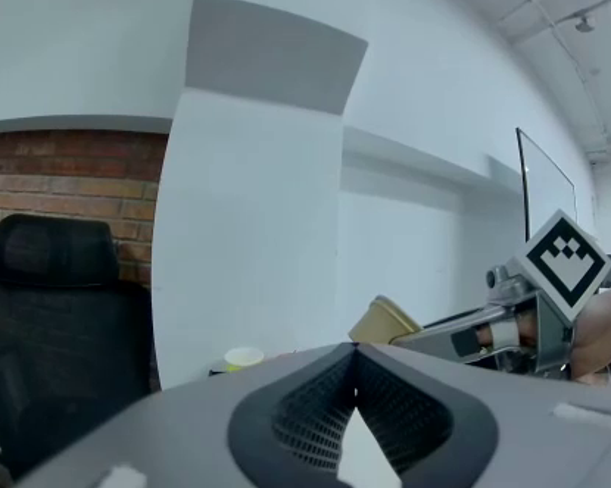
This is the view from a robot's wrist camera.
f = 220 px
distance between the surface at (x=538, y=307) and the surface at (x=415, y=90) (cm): 86.0
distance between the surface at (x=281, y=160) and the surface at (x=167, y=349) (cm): 49.9
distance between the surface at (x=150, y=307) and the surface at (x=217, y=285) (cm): 23.4
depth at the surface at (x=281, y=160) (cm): 51.0
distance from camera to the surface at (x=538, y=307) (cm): 9.6
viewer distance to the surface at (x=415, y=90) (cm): 64.4
